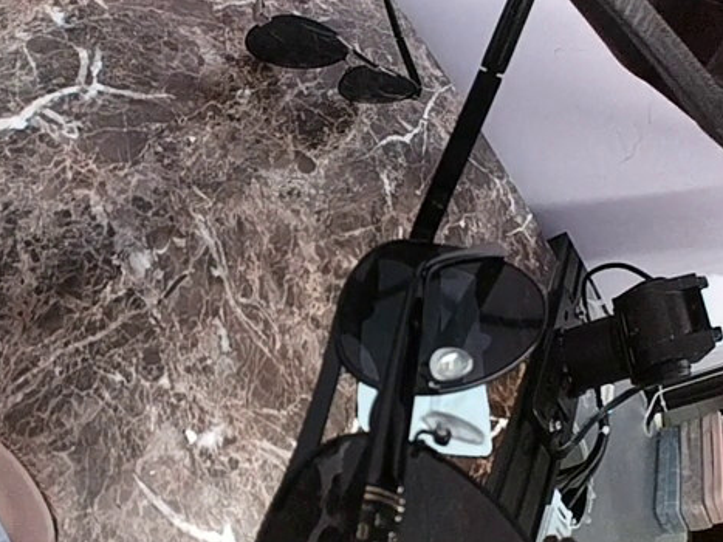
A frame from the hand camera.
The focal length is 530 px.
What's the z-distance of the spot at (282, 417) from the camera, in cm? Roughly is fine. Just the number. 24
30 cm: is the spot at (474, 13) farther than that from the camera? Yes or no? Yes.
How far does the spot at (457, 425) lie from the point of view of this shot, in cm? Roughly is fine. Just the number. 33
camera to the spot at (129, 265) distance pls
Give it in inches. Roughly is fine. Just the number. 8
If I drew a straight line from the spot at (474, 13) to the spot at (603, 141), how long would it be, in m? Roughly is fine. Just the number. 0.21
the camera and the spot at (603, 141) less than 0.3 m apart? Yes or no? No.
